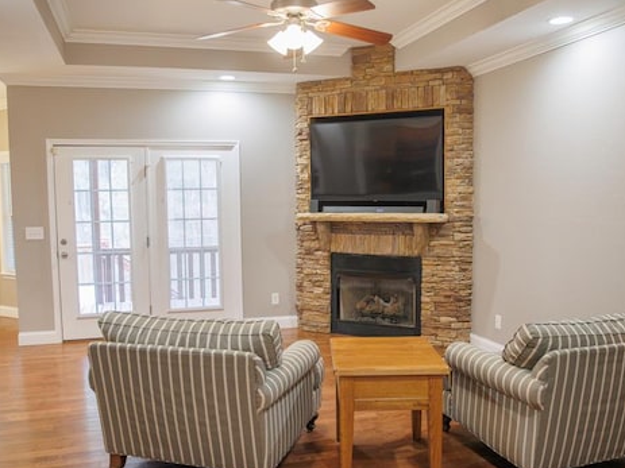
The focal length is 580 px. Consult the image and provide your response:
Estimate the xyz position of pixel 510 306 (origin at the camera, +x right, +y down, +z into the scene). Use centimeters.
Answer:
(171, 63, 493)

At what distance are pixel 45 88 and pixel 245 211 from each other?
2294 millimetres

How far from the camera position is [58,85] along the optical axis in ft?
18.7

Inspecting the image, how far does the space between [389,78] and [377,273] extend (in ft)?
6.26

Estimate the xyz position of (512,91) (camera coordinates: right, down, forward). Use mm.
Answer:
(1672, -1195, 4871)

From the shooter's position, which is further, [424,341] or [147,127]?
[147,127]

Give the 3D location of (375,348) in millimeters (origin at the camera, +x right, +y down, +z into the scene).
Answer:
(356, 645, 3212)

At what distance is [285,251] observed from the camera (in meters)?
6.39

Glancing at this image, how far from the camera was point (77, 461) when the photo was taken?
318 centimetres

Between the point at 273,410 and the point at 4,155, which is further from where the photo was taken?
the point at 4,155

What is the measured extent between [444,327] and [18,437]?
370 cm

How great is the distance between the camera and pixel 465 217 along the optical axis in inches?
212

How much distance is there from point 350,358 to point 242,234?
344cm

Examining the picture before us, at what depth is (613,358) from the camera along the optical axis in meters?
2.70

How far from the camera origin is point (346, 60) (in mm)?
5726

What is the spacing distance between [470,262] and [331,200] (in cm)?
152

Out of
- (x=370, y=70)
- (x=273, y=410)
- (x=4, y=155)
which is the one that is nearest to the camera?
(x=273, y=410)

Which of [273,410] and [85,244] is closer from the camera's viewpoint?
[273,410]

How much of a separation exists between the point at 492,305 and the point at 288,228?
7.71 feet

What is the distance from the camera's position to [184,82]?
5965 mm

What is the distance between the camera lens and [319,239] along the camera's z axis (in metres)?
6.05

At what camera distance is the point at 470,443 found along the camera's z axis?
3.36m

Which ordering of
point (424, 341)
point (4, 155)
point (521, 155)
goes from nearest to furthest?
point (424, 341) → point (521, 155) → point (4, 155)
